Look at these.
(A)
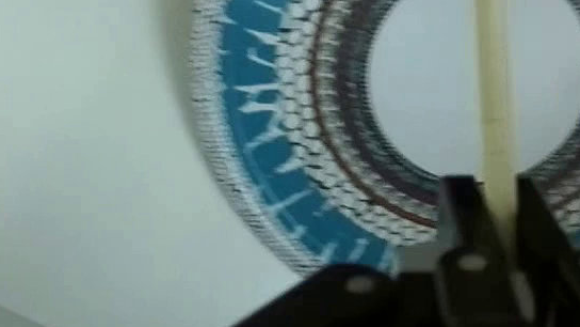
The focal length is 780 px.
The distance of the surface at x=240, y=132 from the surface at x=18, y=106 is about 0.16 metres.
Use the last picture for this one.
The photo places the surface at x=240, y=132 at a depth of 0.60 metres.
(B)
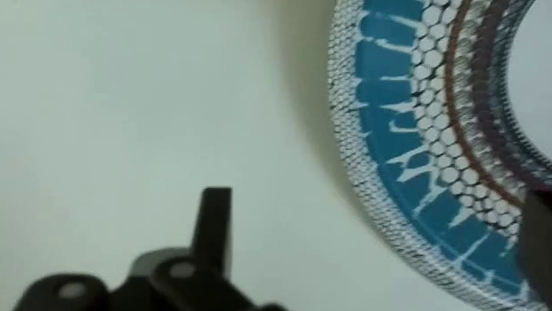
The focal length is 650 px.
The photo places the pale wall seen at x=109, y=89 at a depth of 0.55 metres.
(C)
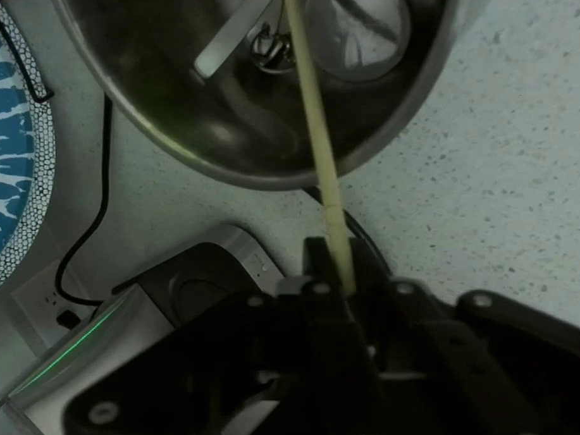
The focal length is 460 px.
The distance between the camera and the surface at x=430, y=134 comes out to 0.25 metres.
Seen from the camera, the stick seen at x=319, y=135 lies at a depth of 0.16 metres.
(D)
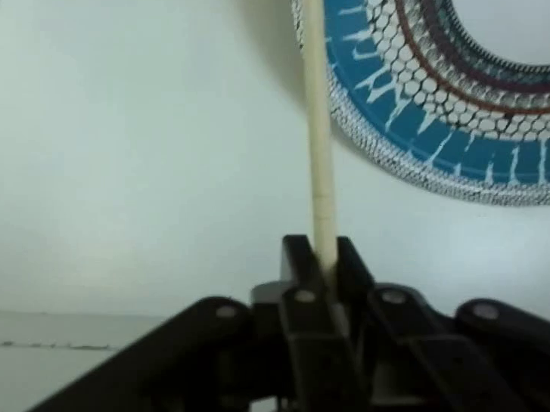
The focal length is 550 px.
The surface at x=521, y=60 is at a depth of 0.50 metres.
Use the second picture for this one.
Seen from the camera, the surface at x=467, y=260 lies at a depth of 0.53 metres.
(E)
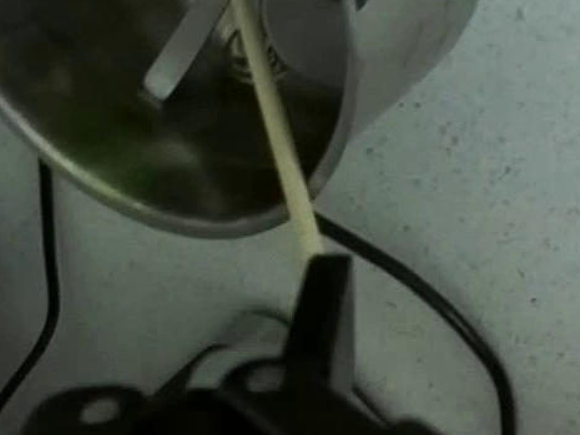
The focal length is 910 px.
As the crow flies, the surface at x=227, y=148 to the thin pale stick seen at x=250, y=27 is 0.07 metres.
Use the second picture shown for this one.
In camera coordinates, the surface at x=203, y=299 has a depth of 0.11 metres.
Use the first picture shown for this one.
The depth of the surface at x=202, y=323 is 0.64 metres.
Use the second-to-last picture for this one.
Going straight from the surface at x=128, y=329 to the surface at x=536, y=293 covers 0.39 metres.
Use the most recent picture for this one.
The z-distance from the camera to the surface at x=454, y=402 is 0.43 metres.
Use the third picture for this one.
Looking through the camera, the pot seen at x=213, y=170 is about 0.20 metres away.
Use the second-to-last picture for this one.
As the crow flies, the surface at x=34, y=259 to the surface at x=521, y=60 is 0.49 metres.
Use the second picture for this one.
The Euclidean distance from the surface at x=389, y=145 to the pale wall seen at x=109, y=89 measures 0.24 metres.
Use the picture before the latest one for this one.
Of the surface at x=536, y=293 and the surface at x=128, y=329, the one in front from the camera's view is the surface at x=128, y=329.
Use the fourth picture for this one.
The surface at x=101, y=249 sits 0.54 metres from the camera.
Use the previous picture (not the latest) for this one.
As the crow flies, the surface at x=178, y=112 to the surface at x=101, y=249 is 0.16 metres.
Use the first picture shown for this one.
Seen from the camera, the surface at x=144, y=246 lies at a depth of 0.62 metres.
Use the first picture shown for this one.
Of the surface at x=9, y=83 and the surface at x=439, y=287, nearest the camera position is the surface at x=439, y=287.
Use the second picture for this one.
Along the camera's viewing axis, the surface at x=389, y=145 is 0.51 metres out.
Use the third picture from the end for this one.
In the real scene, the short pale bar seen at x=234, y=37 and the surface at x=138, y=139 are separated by 0.20 metres, point to point.
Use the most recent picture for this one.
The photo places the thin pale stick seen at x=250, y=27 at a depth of 0.28 metres.
